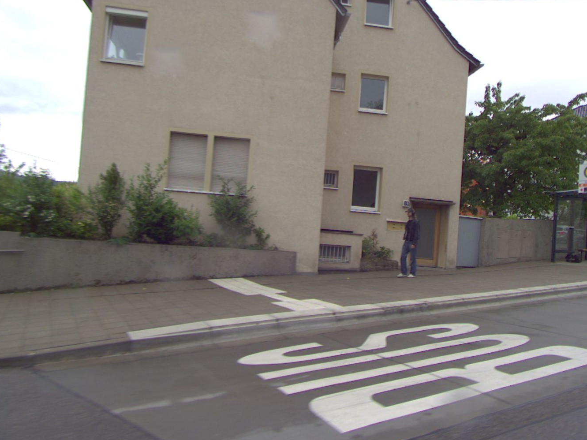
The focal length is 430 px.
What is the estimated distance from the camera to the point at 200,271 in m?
10.4

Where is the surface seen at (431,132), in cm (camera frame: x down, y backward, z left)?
(-286, -1470, -468)

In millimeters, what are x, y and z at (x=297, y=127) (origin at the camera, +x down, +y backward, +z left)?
(-2443, -11863, -122)

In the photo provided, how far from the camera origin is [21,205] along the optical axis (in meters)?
8.83

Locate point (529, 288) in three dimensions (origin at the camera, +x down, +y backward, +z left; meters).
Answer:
(1.41, -9.32, -5.09)

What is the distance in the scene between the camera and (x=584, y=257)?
17.3m

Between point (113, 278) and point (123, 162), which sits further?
point (123, 162)

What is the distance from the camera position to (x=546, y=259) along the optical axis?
16.3 m

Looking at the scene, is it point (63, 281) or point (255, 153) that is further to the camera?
point (255, 153)

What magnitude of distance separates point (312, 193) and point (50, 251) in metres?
6.38

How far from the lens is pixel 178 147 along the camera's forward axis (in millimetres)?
11724

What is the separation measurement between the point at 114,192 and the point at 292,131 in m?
4.85

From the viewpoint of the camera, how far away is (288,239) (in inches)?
464

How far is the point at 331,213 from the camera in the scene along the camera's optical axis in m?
14.3

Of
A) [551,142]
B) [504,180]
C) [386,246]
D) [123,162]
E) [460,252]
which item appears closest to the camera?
[123,162]

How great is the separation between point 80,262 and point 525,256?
51.3ft

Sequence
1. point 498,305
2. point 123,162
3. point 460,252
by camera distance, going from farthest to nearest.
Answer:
1. point 460,252
2. point 123,162
3. point 498,305

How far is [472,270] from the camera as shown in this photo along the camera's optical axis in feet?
42.7

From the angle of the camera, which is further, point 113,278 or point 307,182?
point 307,182

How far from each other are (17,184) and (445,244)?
12.8 m

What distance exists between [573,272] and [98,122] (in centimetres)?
1350

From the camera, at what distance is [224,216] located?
10992 millimetres

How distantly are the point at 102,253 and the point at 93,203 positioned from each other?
3.44 ft
